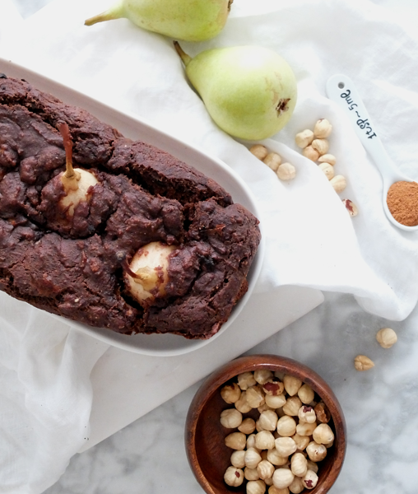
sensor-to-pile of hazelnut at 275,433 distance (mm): 610
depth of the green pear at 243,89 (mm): 558
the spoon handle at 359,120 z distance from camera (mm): 615
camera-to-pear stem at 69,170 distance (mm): 475
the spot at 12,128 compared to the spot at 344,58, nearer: spot at 12,128
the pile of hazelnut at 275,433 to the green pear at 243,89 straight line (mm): 262
